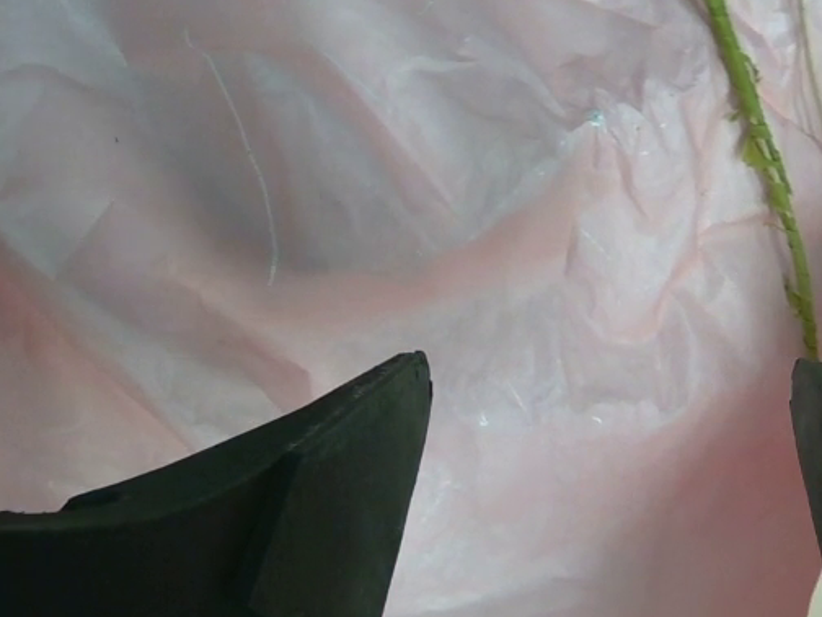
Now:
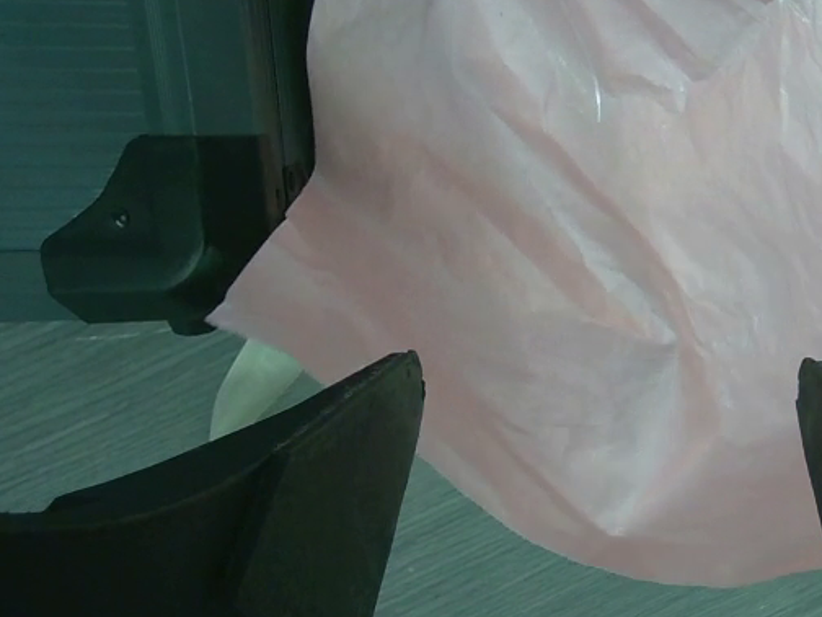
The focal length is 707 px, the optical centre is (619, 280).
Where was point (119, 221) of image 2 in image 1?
out of view
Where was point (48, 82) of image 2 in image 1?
out of view
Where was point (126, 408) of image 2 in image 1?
out of view
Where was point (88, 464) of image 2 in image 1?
out of view
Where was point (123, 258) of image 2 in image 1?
out of view
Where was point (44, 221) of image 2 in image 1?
out of view
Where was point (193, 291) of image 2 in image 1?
out of view
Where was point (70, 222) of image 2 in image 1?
out of view
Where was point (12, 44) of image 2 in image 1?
out of view
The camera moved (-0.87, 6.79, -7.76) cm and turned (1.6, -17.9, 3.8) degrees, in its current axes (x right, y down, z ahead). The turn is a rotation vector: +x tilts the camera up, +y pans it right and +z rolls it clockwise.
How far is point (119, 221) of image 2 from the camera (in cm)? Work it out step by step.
Same point in image 1: out of view, so can't triangulate
Depth by eye ≈ 17.3 cm
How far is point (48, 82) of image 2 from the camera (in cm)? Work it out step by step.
Same point in image 1: out of view, so can't triangulate
Depth by eye ≈ 16.4 cm
